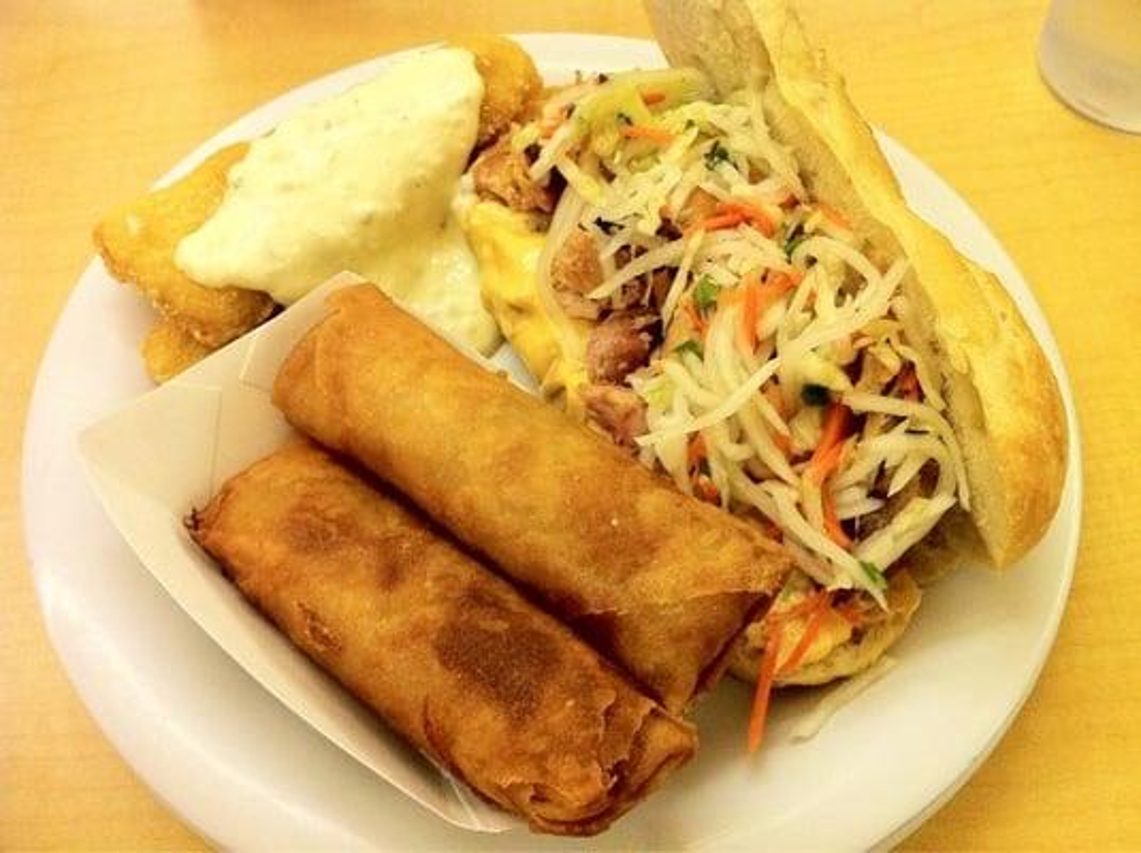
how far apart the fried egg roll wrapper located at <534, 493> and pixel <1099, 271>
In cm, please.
Roughly 20.3 cm in a straight line.
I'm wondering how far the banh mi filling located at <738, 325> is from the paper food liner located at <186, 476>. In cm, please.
Best guess: 13.9 cm.
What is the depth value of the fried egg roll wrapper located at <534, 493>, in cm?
About 41.2 cm from the camera.
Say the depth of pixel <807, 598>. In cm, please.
Approximately 41.5 cm.
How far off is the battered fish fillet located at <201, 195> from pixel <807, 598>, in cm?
Just about 20.0 cm.
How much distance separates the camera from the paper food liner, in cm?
The depth is 43.8 cm.
